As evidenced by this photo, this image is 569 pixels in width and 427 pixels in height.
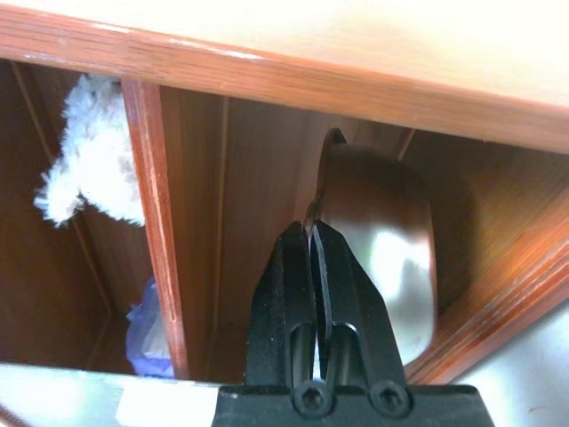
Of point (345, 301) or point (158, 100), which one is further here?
point (158, 100)

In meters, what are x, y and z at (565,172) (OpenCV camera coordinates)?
(0.099, -0.014, 0.119)

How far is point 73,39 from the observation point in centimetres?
8.6

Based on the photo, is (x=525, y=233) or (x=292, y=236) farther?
(x=525, y=233)

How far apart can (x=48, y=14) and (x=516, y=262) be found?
182 millimetres

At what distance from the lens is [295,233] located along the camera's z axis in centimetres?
10.3

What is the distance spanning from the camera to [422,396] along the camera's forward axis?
0.199ft

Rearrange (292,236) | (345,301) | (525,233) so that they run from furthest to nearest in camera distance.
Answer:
(525,233)
(292,236)
(345,301)

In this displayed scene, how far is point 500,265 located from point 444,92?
10.5 cm

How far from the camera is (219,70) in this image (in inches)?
3.42

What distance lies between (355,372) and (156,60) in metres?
0.085

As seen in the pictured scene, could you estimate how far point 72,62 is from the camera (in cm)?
9.0

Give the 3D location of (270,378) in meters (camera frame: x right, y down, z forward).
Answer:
(-0.002, 0.031, 0.065)

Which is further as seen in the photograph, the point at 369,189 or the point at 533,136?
the point at 369,189

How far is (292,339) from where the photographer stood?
70 mm

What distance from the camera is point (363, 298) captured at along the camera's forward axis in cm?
7.7

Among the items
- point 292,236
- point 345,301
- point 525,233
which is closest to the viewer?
point 345,301

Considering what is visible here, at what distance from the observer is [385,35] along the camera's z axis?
0.310 feet

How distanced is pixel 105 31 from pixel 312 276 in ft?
0.262

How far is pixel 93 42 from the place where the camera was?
0.086 metres

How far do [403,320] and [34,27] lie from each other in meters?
0.138

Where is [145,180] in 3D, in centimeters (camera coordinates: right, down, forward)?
(-5.5, -1.4, 14.3)

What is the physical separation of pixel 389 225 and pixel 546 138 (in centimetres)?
5.1
